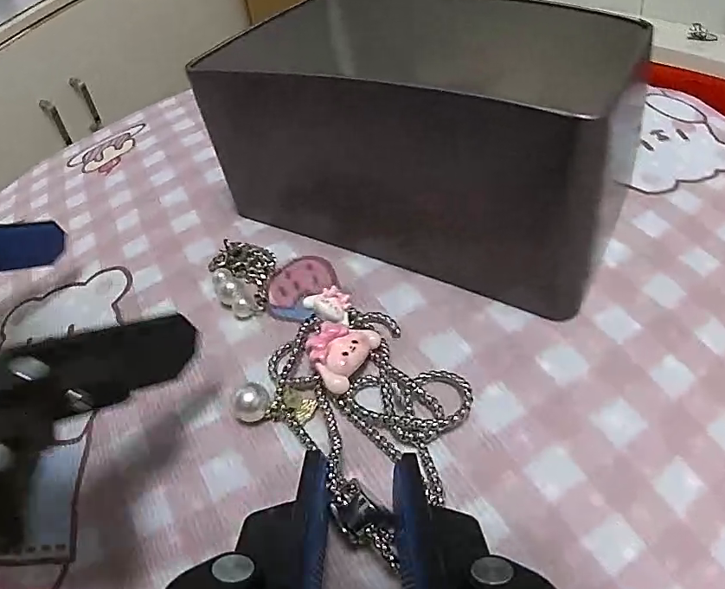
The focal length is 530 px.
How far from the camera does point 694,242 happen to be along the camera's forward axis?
17.0 cm

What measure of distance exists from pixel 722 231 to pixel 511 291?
0.317ft

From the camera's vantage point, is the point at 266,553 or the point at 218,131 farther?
the point at 218,131

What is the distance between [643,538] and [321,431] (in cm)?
8.9

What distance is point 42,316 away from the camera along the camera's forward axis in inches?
7.73

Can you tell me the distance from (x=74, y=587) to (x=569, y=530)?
0.132 metres

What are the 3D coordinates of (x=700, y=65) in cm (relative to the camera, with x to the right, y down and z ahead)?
(83.4, -58.8, 104.8)

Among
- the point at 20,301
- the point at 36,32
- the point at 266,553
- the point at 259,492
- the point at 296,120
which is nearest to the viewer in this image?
the point at 266,553

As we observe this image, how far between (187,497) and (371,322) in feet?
0.252

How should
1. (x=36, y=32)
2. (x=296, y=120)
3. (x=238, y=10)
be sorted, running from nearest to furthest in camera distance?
1. (x=296, y=120)
2. (x=36, y=32)
3. (x=238, y=10)

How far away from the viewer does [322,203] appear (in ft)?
0.598

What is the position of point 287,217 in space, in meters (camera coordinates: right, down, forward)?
(-0.028, -0.029, 0.200)

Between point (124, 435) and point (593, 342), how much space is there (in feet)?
0.477

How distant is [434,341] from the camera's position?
15.8cm

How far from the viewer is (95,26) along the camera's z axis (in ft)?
2.386

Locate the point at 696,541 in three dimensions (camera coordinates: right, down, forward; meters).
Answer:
(0.082, 0.059, 0.102)

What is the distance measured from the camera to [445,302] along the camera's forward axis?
0.553 feet

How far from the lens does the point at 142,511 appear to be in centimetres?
13.1

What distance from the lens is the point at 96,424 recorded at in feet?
0.506

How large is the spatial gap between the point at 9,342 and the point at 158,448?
0.340 ft

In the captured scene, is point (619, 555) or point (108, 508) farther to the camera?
point (108, 508)

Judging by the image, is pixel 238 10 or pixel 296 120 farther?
pixel 238 10

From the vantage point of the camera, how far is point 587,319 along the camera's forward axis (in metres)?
0.154
